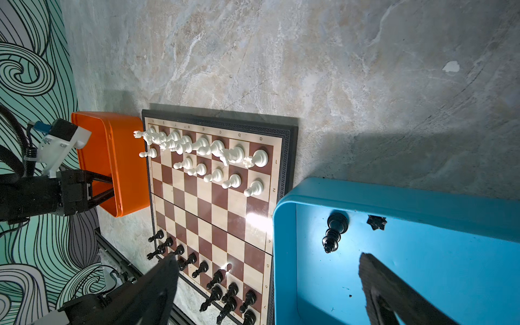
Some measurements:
Question: Give the vector from the gripper fingertips to the black pawn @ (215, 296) in cm, in the camera frame with x right, y down, z forward.
Answer: (-7.8, 14.6, 18.7)

Question: Taking the camera as the origin, where is the white chessmen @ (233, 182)? Express it as x, y, z in cm along x right, y down, z forward.
Answer: (-4.0, 2.5, 22.3)

